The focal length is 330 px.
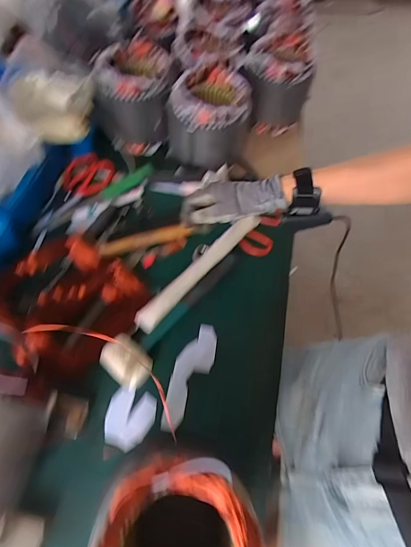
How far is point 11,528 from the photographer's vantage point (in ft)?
1.298

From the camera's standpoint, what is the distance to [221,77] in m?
0.664

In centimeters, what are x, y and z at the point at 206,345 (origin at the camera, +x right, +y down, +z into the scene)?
(0.2, 11.8, 54.0)

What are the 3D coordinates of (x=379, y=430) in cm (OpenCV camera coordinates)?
(17.0, 15.4, 32.3)

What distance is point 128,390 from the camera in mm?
487

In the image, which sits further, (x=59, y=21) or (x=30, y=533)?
(x=59, y=21)

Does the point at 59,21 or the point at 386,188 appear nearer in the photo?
the point at 386,188

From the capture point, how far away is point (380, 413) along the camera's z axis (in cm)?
33.2

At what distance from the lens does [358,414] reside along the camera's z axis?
0.359 meters

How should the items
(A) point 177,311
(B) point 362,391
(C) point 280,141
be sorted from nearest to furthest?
1. (B) point 362,391
2. (A) point 177,311
3. (C) point 280,141

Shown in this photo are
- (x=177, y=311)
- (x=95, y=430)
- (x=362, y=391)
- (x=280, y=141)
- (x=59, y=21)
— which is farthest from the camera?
(x=280, y=141)

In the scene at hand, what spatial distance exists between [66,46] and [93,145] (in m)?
0.205

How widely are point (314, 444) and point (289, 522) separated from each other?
139 mm

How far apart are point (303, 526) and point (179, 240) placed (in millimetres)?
480

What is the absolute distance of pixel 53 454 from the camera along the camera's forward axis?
0.425 m

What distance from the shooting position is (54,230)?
623 millimetres

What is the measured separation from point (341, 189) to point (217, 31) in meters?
0.553

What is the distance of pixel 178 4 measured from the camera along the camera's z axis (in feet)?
2.558

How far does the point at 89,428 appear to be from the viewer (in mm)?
463

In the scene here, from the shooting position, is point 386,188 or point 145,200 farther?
point 145,200

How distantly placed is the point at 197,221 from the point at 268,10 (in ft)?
2.152

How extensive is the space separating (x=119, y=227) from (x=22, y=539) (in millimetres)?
482

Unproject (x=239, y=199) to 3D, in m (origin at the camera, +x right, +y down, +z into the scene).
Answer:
(0.046, -0.101, 0.448)
